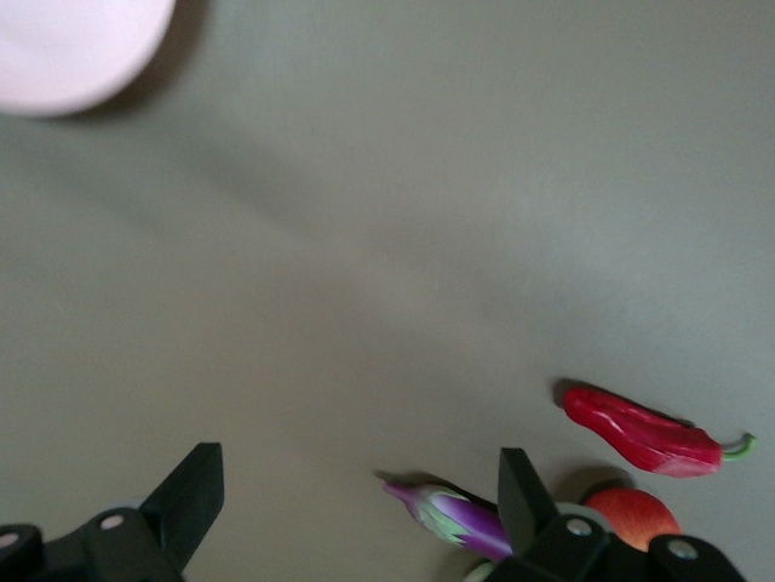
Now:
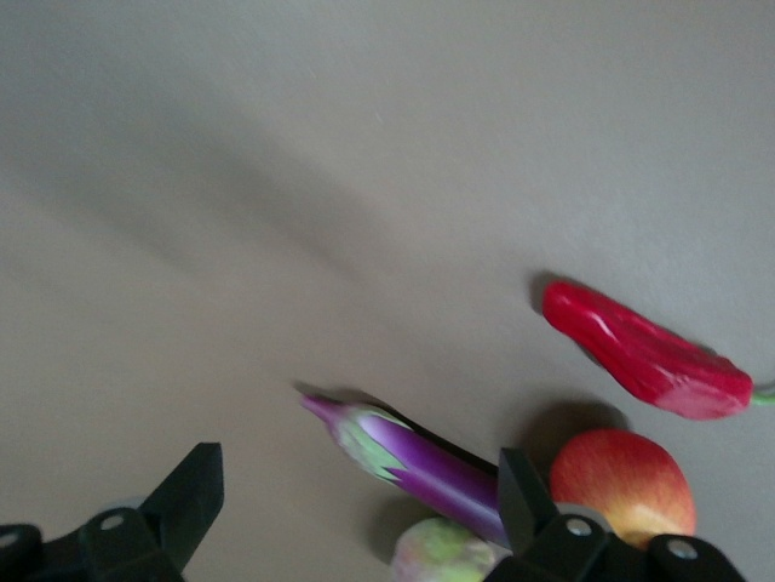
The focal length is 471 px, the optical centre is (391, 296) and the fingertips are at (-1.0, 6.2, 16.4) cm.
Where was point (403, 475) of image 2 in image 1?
[469, 539]
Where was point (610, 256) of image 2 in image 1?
[610, 362]
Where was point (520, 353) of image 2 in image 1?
[548, 436]
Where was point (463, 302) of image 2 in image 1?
[503, 404]
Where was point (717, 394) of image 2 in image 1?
[697, 462]
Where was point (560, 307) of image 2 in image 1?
[577, 409]
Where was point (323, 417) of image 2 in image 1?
[403, 499]
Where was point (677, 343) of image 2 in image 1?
[664, 425]
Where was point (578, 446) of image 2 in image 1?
[597, 504]
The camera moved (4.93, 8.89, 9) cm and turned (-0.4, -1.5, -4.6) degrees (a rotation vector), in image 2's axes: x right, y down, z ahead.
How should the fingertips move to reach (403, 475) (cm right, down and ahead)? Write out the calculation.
Match in image 1: (469, 539)
Lens distortion: small
With the camera's turn undone = (469, 539) rotated by (0.4, 1.5, 4.6) degrees = (462, 542)
Shift in y = 542 − 475 = 67 px
Pixels from centre = 542 − 296 = 246 px
Depth = (focal length × move down − pixels from centre × move ahead) ÷ shift = (471 × 8.89 − 246 × 9) ÷ 67 = (4187.19 − 2214) ÷ 67 = 1973.19 ÷ 67 = 29.5 cm
Right of the camera = (x − centre x) × depth ÷ focal length = (403 − 391) × 29.5 ÷ 471 = 0.8 cm
Down from the camera = (y − centre y) × depth ÷ focal length = (475 − 296) × 29.5 ÷ 471 = 11.2 cm
From the fingertips = (right, down, depth) − fingertips = (0.8, 11.2, 29.5) − (-1.0, 6.2, 16.4) = (1.8, 5.0, 13.1) cm
Is that point where the fingertips would close? no
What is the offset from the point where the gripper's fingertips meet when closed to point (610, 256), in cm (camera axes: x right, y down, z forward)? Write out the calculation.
Match in image 1: (610, 362)
Lens distortion: small
With the camera's turn undone = (610, 362) rotated by (0.4, 1.5, 4.6) degrees = (619, 377)
Shift in y = 377 − 256 = 121 px
Pixels from centre = 377 − 296 = 81 px
Depth = (focal length × move down − pixels from centre × move ahead) ÷ shift = (471 × 8.89 − 81 × 9) ÷ 121 = (4187.19 − 729) ÷ 121 = 3458.19 ÷ 121 = 28.6 cm
Right of the camera = (x − centre x) × depth ÷ focal length = (610 − 391) × 28.6 ÷ 471 = 13.3 cm
Down from the camera = (y − centre y) × depth ÷ focal length = (256 − 296) × 28.6 ÷ 471 = -2.4 cm
From the fingertips = (right, down, depth) − fingertips = (13.3, -2.4, 28.6) − (-1.0, 6.2, 16.4) = (14.3, -8.6, 12.2) cm
Is that point where the fingertips would close? no
